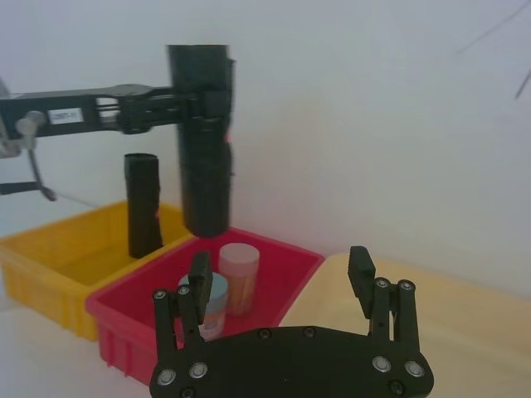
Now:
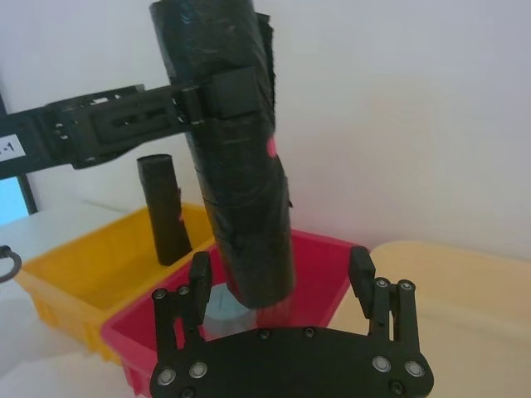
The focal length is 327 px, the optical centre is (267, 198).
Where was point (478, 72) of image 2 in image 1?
[420, 122]
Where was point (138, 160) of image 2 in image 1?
[126, 156]
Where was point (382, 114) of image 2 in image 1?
[345, 144]
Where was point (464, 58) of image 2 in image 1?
[411, 110]
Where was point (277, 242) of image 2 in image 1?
moved
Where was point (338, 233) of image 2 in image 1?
[298, 243]
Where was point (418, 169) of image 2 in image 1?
[369, 194]
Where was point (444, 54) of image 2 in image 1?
[397, 104]
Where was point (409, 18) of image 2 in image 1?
[373, 73]
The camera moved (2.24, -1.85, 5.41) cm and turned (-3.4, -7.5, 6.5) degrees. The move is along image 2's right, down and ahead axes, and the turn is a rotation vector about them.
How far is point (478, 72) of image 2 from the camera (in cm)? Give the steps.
Match in image 1: (420, 122)
Lens distortion: small
Corrected for the turn = (420, 122) rotated by (3.4, 7.5, -6.5) degrees = (467, 74)
Parallax in x = 467 - 478 = -11 px
Pixels from centre = 467 - 267 = 200 px
Depth = (focal length × move right - pixels from centre × move ahead) / parallax = (327 × 2.24 - 200 × 5.41) / (-11) = (732.48 - 1082) / (-11) = -349.52 / (-11) = 31.8 cm
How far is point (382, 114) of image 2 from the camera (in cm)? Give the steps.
Match in image 1: (345, 144)
Lens distortion: small
Corrected for the turn = (345, 144) rotated by (3.4, 7.5, -6.5) degrees = (385, 110)
Parallax in y = 110 - 114 = -4 px, too small to triangulate
Depth by eye ≈ 36.9 cm
